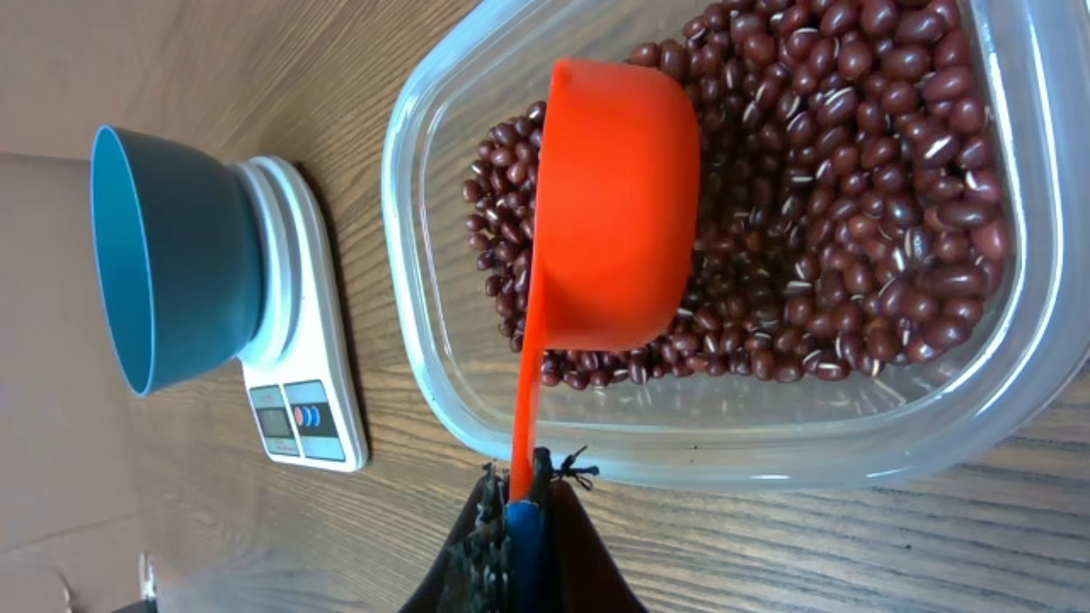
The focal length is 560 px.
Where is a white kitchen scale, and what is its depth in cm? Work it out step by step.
Position in the image: (297, 373)
Edge pixels: (257, 157), (315, 466)
Size in pixels = sqrt((315 - 257)**2 + (466 - 157)**2) = 314 px
Actual size ~ 21.3 cm
Depth = focal length * actual size / size in pixels = 560 * 21.3 / 314 = 38.0 cm
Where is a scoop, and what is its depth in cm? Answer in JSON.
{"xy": [619, 171], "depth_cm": 10.4}
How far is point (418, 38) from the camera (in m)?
0.278
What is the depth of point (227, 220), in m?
0.320
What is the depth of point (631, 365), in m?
0.167
